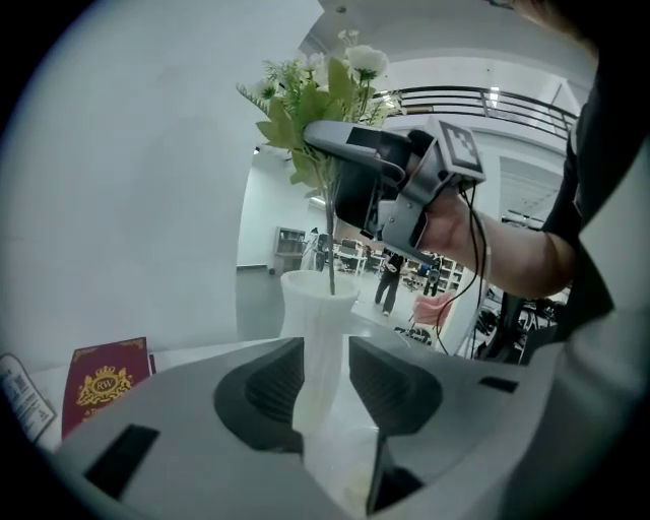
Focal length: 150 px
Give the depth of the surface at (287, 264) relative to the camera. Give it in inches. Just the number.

137.6

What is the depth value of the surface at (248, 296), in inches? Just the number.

85.0

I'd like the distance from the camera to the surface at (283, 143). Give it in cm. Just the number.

13.8

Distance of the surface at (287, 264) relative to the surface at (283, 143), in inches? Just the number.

136.7

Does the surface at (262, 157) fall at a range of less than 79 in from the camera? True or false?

false

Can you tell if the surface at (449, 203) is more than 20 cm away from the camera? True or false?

false

